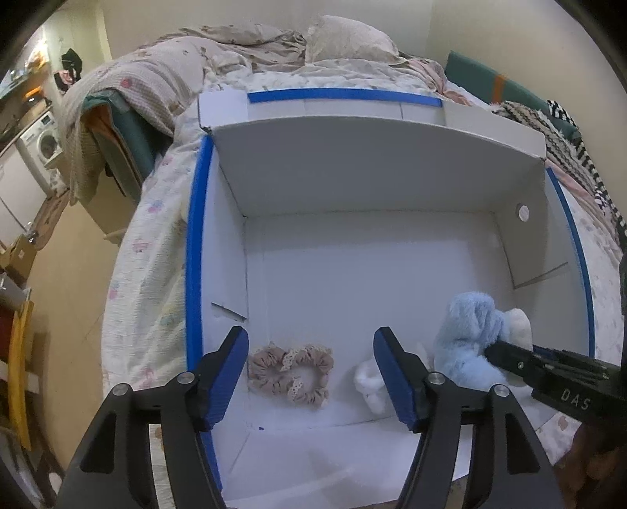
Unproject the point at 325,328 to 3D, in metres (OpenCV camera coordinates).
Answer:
(0.013, 0.057, 0.216)

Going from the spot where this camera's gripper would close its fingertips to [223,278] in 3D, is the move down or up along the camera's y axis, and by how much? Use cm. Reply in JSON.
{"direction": "up", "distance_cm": 2.7}

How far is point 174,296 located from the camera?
0.241 meters

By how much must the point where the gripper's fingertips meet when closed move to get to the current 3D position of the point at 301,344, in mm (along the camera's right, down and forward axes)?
(-8, 36, 81)

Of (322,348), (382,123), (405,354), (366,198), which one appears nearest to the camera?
(405,354)

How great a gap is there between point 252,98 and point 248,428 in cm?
43.2

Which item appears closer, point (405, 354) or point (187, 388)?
point (187, 388)

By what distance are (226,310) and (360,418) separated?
0.507 feet

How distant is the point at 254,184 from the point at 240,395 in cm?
17.9

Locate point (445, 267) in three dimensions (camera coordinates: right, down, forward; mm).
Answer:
(148, 1, 237)

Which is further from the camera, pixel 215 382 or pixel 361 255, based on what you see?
pixel 361 255

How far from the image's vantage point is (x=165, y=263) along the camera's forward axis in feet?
0.836

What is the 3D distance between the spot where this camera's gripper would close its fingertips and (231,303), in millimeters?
71

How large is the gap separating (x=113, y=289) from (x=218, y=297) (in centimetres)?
22.0

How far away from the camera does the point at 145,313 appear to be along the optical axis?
8.81 inches

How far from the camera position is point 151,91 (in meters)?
0.281

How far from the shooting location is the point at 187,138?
1.211ft

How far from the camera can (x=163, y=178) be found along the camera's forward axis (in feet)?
1.048

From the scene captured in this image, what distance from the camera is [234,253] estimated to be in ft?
0.633

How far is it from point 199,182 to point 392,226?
0.197 meters

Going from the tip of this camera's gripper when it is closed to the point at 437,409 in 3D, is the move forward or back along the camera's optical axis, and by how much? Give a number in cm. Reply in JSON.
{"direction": "back", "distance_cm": 7.3}

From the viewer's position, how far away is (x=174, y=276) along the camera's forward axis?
256 millimetres

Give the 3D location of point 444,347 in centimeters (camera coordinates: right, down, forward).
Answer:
(9.3, 5.6, 14.3)

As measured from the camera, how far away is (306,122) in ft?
0.456

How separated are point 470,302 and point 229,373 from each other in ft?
0.481

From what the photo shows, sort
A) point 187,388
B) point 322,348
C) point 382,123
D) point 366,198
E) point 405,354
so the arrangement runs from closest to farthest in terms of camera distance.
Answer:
1. point 187,388
2. point 405,354
3. point 382,123
4. point 322,348
5. point 366,198

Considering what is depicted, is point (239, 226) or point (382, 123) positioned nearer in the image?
point (382, 123)
